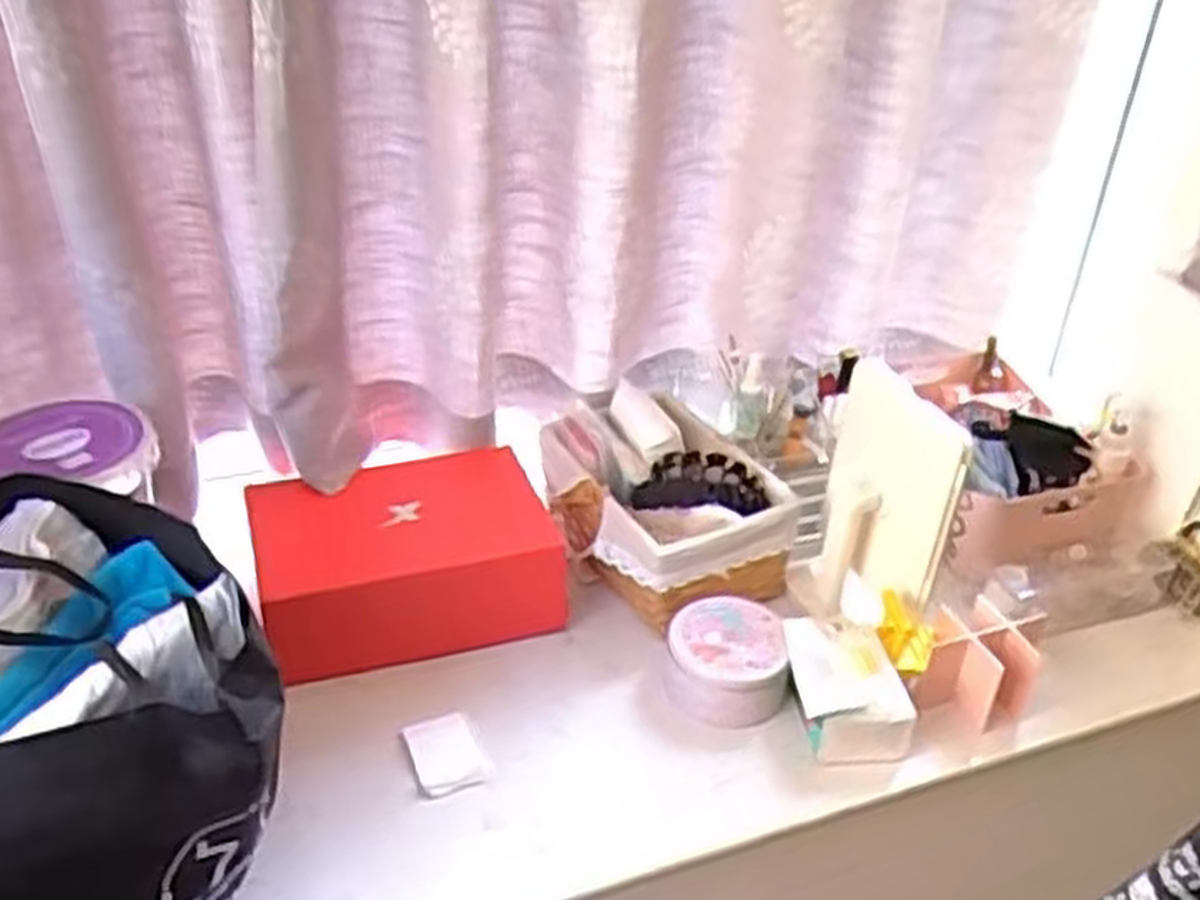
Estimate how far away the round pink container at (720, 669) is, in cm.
120.8
